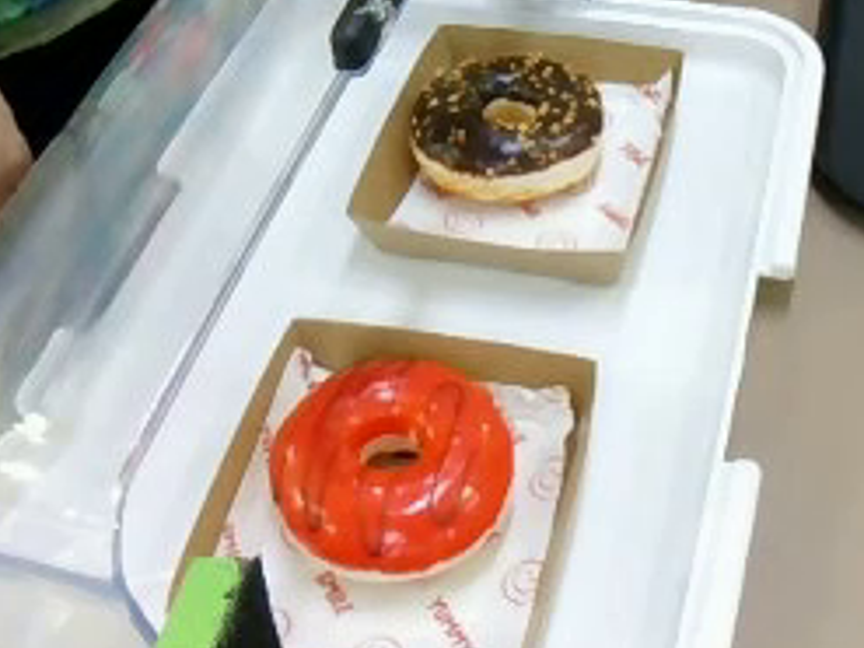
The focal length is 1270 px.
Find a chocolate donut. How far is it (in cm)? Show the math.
Pixel: (508, 127)
Endpoints: (411, 129), (603, 129)
Span in pixels = 603 - 411 = 192 px
Real span ≈ 9.1 cm
Distance from the camera = focal length · real span / span in pixels = 1270 · 9.1 / 192 = 60.2 cm
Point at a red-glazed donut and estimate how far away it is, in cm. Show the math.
Pixel: (393, 464)
Endpoints: (271, 469), (512, 469)
Span in pixels = 512 - 271 = 241 px
Real span ≈ 9.1 cm
Distance from the camera = focal length · real span / span in pixels = 1270 · 9.1 / 241 = 48.0 cm
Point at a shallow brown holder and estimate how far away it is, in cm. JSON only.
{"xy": [610, 61], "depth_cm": 64.3}
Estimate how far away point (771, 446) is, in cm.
49.8
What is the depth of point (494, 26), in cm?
67.8
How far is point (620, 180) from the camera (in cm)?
60.0
